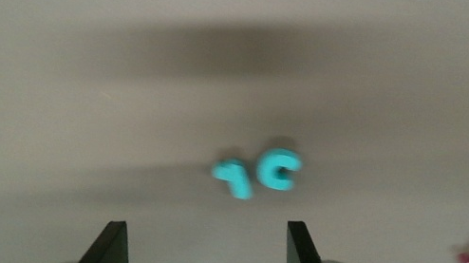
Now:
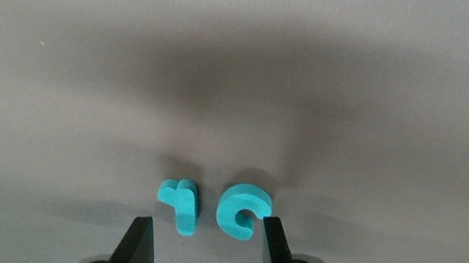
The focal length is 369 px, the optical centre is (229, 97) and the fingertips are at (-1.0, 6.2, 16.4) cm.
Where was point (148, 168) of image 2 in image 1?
[199, 147]
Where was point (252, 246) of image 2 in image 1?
[294, 193]
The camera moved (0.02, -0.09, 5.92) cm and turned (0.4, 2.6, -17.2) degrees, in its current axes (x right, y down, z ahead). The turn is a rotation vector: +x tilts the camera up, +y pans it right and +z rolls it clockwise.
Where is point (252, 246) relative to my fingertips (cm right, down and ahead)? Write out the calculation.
Match in image 1: (294, 193)
Lens distortion: small
Without the rotation = (294, 193) rotated by (-0.4, -2.6, 17.2) degrees = (246, 208)
Disparity in y = 208 - 246 = -38 px
Pixels from centre = 208 - 97 = 111 px
Depth = (focal length * move down - pixels from centre * move ahead) / disparity = (369 * (-0.09) - 111 * 5.92) / (-38) = (-33.21 - 657.12) / (-38) = -690.33 / (-38) = 18.2 cm
Right of the camera = (x - centre x) * depth / focal length = (252 - 229) * 18.2 / 369 = 1.1 cm
Down from the camera = (y - centre y) * depth / focal length = (246 - 97) * 18.2 / 369 = 7.3 cm
From the fingertips = (right, down, depth) - fingertips = (1.1, 7.3, 18.2) - (-1.0, 6.2, 16.4) = (2.1, 1.1, 1.8) cm
Is that point where the fingertips would close? no
